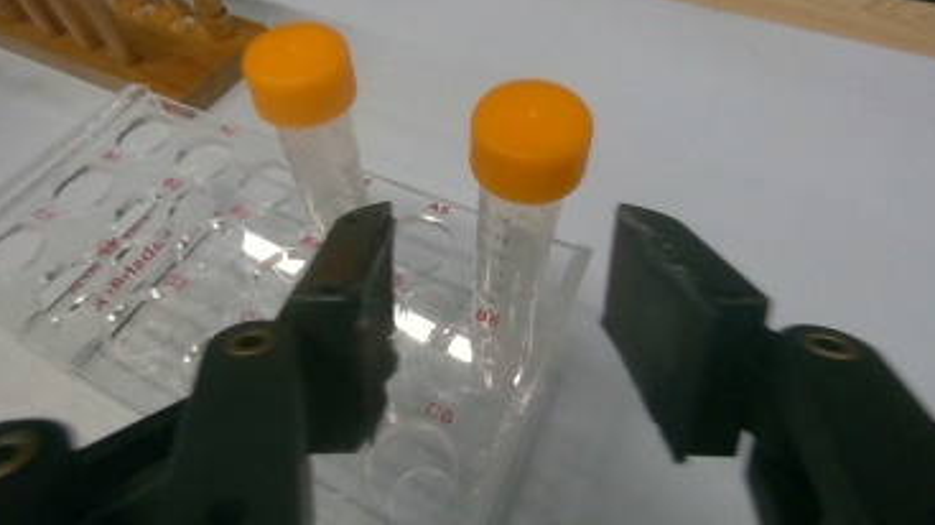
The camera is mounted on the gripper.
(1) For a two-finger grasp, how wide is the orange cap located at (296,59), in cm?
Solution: 1.9 centimeters.
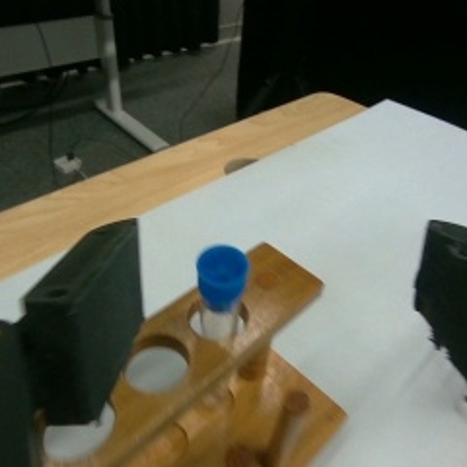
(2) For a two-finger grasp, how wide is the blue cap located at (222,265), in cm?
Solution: 1.4 centimeters.
